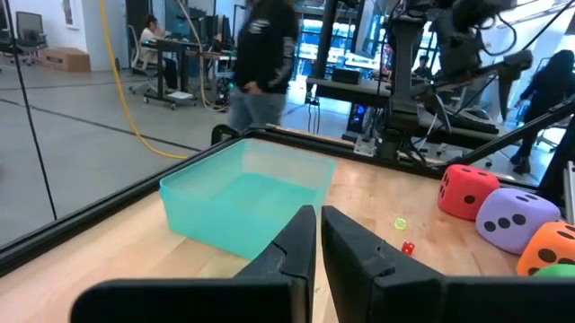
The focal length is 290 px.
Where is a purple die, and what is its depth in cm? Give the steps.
Position in the image: (516, 211)
Endpoints: (502, 248), (529, 194)
Size in pixels = √((529 - 502)² + (248 - 194)²) = 60 px
Real size ≈ 9.2 cm
Depth = focal length × real size / size in pixels = 290 × 9.2 / 60 = 44.5 cm
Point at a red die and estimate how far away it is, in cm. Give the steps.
Position in the image: (468, 183)
Endpoints: (459, 217), (475, 169)
Size in pixels = √((475 - 459)² + (217 - 169)²) = 51 px
Real size ≈ 9.2 cm
Depth = focal length × real size / size in pixels = 290 × 9.2 / 51 = 52.3 cm
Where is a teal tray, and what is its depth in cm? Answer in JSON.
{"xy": [234, 196], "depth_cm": 48.6}
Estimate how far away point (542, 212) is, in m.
0.405
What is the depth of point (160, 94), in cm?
454.7
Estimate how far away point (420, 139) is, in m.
1.071
